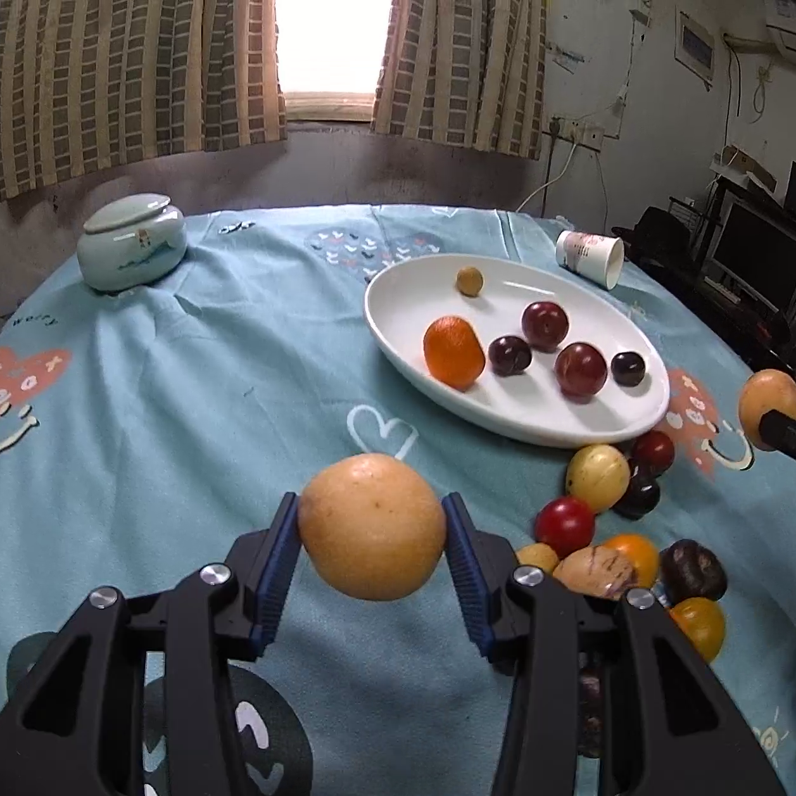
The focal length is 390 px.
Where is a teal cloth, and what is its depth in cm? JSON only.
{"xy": [149, 393], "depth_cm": 23.5}
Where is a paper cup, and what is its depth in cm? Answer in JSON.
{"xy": [589, 256], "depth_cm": 41.8}
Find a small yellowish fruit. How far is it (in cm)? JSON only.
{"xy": [470, 280], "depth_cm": 35.0}
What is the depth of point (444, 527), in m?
0.107
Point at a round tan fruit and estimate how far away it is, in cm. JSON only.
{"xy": [372, 525], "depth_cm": 9.7}
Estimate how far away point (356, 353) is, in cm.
28.5
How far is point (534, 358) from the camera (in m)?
0.292
